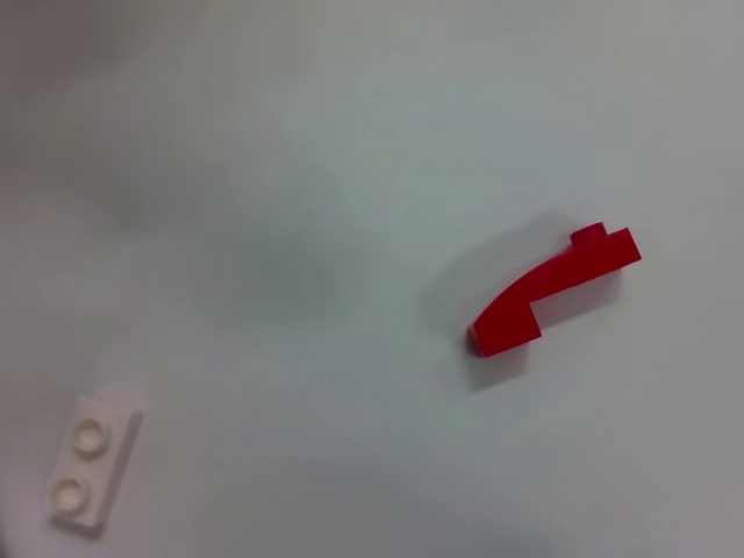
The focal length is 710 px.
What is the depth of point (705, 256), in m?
0.20
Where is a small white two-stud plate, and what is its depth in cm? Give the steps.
Pixel: (87, 472)
Edge pixels: (68, 529), (113, 400)
Span in pixels = √((113 - 68)² + (529 - 400)²) = 137 px
Physical span ≈ 3.7 cm
Distance from the camera = focal length × physical span / span in pixels = 710 × 3.7 / 137 = 19.2 cm
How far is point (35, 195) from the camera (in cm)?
20.2
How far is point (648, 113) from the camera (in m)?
0.20
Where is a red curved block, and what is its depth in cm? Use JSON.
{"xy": [551, 291], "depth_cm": 18.4}
